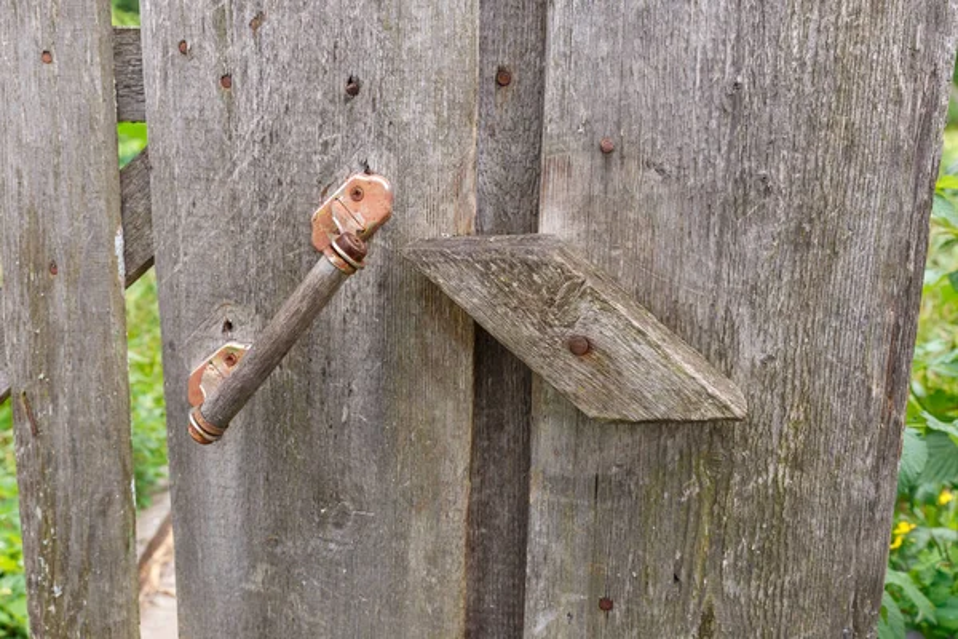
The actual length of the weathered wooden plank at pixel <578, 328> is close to 165 millimeters.
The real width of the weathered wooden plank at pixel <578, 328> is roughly 53 millimeters.
